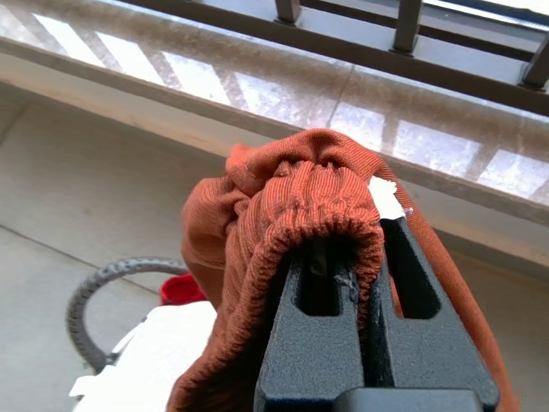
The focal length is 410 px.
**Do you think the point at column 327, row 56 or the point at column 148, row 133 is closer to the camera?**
the point at column 327, row 56

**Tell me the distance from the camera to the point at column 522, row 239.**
52.1 cm

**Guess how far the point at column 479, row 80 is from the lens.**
38.7 cm

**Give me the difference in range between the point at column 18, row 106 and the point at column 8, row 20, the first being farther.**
30.0 cm

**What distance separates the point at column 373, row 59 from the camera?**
42.8 cm

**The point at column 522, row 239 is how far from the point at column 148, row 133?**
62.1 cm

